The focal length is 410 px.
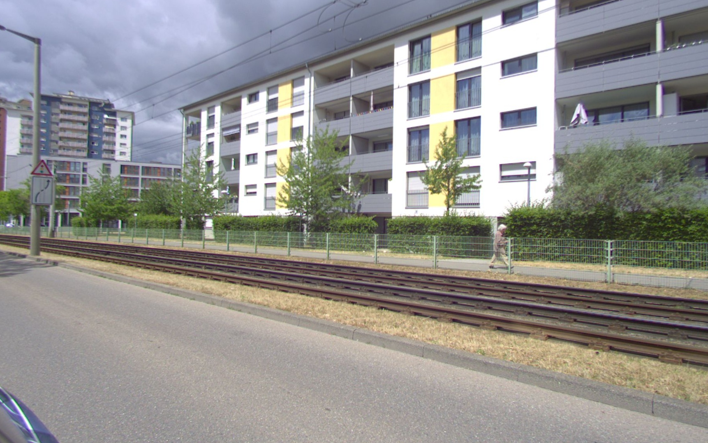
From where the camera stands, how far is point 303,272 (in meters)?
13.5

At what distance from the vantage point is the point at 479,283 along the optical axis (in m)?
11.3

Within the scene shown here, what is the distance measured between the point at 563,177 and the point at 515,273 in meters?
10.5

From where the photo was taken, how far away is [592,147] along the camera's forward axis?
52.2 ft

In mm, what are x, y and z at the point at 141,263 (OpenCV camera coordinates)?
(-7796, 1487, 14969)

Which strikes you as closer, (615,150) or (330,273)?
(330,273)

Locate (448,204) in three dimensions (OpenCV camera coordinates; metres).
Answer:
(4.58, -0.84, 20.05)

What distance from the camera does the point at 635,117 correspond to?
20.4m

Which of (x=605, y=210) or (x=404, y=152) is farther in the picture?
(x=404, y=152)

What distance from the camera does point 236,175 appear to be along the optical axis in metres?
38.3

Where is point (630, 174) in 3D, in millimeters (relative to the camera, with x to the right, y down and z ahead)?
(9769, -1630, 14645)

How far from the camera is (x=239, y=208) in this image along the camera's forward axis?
37.8 metres

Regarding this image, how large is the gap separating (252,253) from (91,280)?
1061cm

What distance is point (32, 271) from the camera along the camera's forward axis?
39.2 feet

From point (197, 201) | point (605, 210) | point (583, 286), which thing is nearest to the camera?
point (583, 286)

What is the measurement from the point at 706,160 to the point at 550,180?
6318 mm

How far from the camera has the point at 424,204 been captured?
25.2 metres

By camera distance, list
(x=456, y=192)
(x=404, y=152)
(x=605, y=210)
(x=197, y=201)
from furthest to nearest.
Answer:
(x=197, y=201) > (x=404, y=152) > (x=456, y=192) > (x=605, y=210)

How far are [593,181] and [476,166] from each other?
8.37m

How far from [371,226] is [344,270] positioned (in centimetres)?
799

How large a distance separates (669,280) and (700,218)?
4.93 m

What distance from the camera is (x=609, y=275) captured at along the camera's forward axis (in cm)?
1168

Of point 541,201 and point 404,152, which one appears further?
point 404,152
